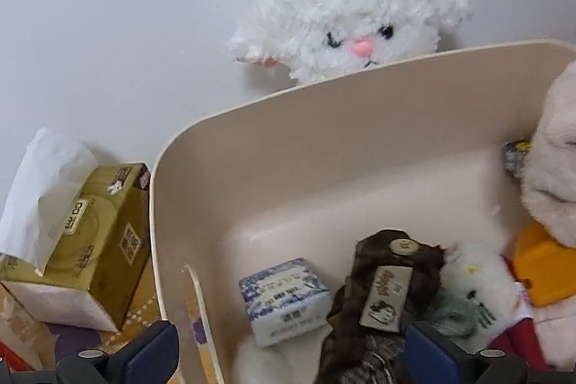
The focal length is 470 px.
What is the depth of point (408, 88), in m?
0.270
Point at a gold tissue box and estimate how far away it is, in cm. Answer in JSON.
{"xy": [89, 247], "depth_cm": 32.1}
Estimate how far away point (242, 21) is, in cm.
31.9
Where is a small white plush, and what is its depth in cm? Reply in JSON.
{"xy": [476, 290], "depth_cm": 25.0}
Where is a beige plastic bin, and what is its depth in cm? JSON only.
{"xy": [357, 91], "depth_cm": 26.3}
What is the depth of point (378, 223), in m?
0.326
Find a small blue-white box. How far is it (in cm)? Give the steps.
Position in the image: (286, 300)
Endpoints: (247, 316), (327, 286)
Span in the image = sqrt((327 - 247)^2 + (316 - 286)^2) = 85 px
Actual span: about 4.8 cm
Depth = focal length * actual span / span in the image = 470 * 4.8 / 85 = 26.5 cm
